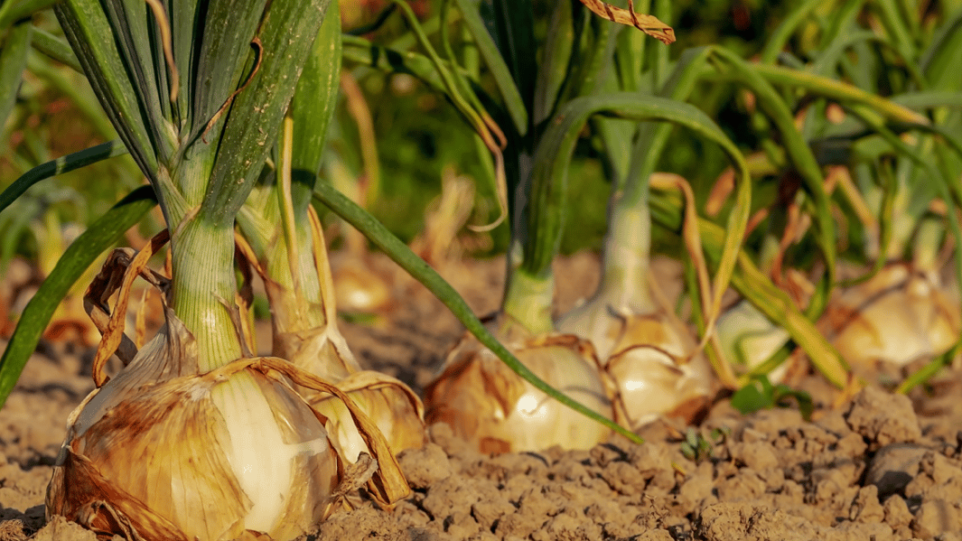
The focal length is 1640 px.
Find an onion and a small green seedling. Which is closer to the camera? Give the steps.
Onion: pixel (207, 452), depth ~ 50.3 cm
Small green seedling: pixel (770, 397), depth ~ 74.4 cm
Depths: 50.3 < 74.4
Closer: onion
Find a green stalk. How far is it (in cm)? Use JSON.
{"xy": [207, 290], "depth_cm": 52.9}
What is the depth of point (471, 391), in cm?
67.4
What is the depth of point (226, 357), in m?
0.53
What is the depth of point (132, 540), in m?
0.51
